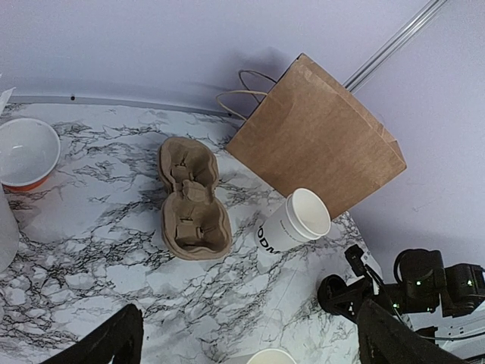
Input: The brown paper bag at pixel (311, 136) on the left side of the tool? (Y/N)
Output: N
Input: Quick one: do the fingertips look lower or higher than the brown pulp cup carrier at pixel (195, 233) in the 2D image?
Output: Lower
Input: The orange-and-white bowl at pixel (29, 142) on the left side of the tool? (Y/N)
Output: Y
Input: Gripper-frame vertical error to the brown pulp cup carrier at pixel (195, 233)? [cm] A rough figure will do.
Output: Down by 15 cm
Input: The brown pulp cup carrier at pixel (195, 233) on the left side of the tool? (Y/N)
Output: Y
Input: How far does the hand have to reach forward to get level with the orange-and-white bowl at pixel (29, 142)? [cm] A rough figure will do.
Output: Approximately 22 cm
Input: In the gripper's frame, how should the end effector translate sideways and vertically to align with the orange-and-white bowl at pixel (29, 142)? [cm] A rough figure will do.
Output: Left by 32 cm and up by 3 cm
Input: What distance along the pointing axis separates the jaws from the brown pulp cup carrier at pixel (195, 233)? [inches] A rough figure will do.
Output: Approximately 11 in
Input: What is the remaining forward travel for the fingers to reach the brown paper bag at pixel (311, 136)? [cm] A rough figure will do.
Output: Approximately 43 cm
